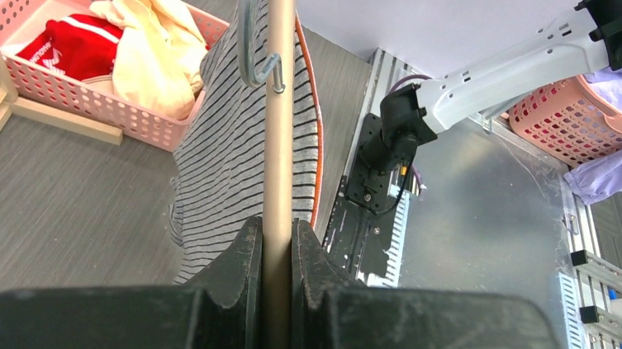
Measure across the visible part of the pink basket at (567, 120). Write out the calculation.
Actual span ≈ 16.6 cm
Edge pixels: (548, 152), (597, 96)
Span in pixels = √((597 - 548)² + (152 - 96)²) = 74 px
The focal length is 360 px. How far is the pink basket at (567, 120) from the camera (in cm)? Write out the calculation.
Depth = focal length × actual span / span in pixels = 360 × 16.6 / 74 = 80.8 cm
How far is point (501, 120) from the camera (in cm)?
83.8
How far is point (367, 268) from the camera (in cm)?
52.4
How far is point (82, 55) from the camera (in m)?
0.462
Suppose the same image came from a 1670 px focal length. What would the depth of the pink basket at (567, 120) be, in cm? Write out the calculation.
Depth = focal length × actual span / span in pixels = 1670 × 16.6 / 74 = 374.6 cm
